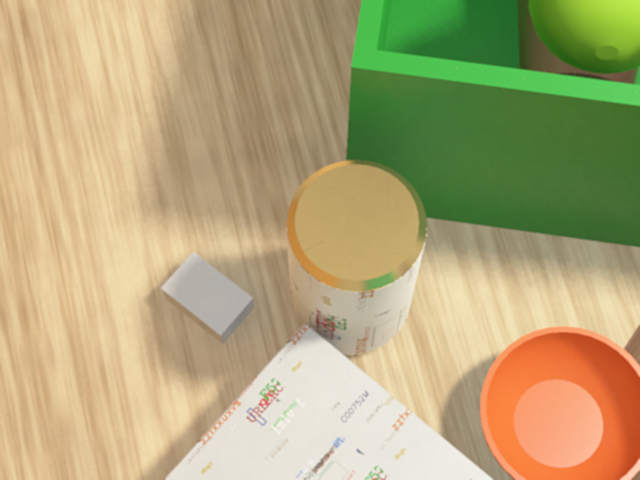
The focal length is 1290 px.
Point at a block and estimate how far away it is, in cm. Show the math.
Position in the image: (208, 297)
Opposite edges: (176, 272), (240, 323)
Apparent size = sqrt((240 - 176)**2 + (323 - 272)**2) = 82 px
Actual size ~ 4.5 cm
Distance = focal length * actual size / apparent size = 1290 * 4.5 / 82 = 70.8 cm
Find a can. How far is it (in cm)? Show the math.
Position in the image: (354, 253)
Opposite edges: (287, 241), (417, 272)
Apparent size = sqrt((417 - 287)**2 + (272 - 241)**2) = 134 px
Actual size ~ 6.4 cm
Distance = focal length * actual size / apparent size = 1290 * 6.4 / 134 = 61.6 cm
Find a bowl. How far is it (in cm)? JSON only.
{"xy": [563, 407], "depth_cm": 69.1}
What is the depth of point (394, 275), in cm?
59.4
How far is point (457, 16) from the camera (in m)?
0.77
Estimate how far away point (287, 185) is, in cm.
73.9
